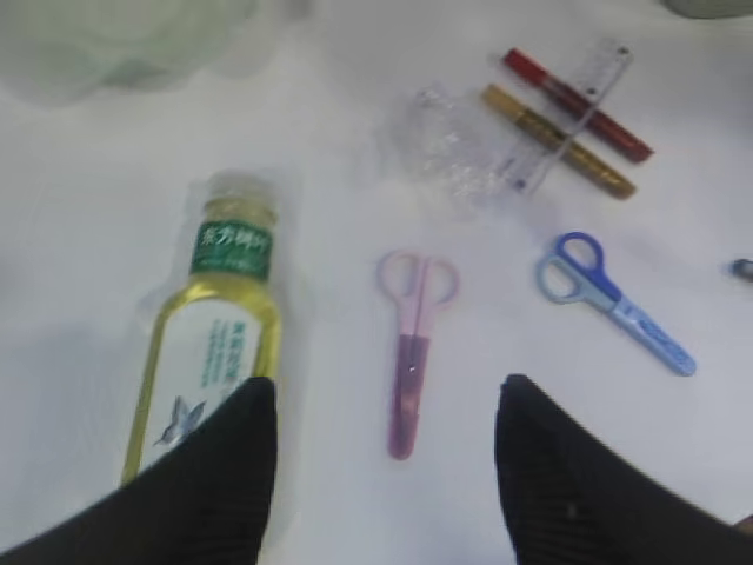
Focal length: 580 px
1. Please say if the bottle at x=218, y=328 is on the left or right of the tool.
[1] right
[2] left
2
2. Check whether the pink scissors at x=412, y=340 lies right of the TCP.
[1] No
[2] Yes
2
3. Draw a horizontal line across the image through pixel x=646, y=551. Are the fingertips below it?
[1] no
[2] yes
1
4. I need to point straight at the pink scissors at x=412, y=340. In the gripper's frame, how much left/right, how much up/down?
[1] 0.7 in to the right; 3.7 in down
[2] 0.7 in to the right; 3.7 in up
1
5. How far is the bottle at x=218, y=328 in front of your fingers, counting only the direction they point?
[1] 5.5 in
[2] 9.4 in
1
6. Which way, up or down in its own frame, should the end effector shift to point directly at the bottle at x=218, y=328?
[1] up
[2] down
2
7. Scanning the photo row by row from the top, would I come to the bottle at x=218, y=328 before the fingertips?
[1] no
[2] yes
2
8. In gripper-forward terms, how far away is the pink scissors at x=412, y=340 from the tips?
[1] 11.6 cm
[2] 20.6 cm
2
